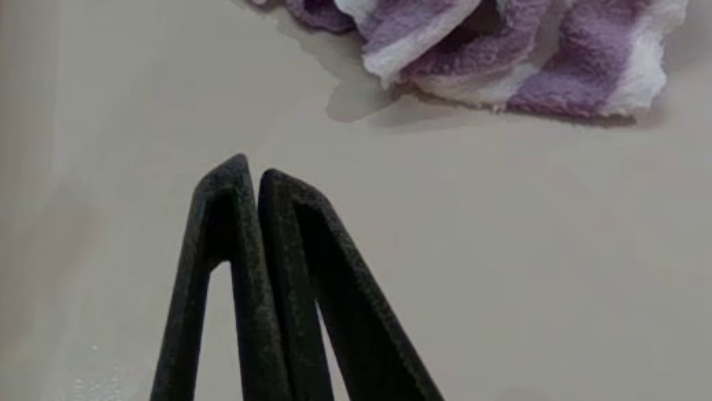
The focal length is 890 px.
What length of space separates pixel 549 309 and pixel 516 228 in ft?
0.09

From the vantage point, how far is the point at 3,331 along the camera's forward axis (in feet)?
0.76

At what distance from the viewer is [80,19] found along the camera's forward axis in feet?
0.99

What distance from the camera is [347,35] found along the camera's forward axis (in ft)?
1.00

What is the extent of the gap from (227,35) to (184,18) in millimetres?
17

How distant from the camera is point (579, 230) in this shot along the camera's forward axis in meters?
0.26

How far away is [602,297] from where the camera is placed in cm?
25.0

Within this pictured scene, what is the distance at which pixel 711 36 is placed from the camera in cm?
31.4

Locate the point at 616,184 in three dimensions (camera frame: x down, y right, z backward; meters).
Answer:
(-0.004, 0.074, -0.274)

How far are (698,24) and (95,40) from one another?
0.664 ft

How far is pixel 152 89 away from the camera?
0.937ft

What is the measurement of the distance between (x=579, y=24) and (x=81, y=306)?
16.8 centimetres

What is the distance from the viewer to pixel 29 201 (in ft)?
0.84

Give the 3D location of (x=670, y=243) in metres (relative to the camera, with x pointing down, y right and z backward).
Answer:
(0.012, 0.085, -0.262)

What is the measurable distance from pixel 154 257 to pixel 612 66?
0.485ft

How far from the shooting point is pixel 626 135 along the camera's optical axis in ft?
0.94

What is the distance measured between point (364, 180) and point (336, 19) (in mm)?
64

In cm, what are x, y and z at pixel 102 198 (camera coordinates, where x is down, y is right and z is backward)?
(-0.1, -7.7, -25.9)
